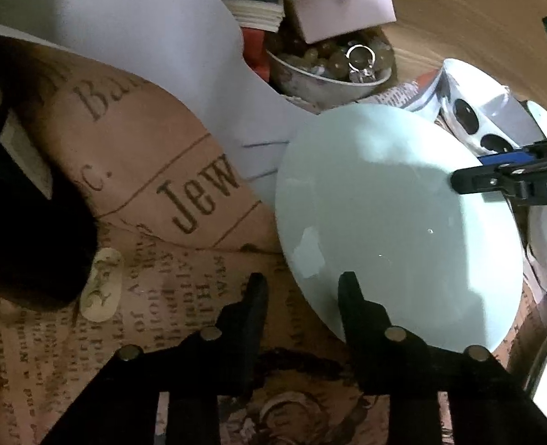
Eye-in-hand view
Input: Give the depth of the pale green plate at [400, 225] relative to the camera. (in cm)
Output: approx. 16 centimetres
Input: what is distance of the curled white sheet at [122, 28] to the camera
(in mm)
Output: approx. 75 millimetres
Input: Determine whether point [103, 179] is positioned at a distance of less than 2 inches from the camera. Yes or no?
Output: no
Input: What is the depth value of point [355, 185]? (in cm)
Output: approx. 16 centimetres
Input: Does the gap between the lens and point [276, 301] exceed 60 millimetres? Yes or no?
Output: yes
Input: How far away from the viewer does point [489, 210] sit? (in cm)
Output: approx. 17 centimetres
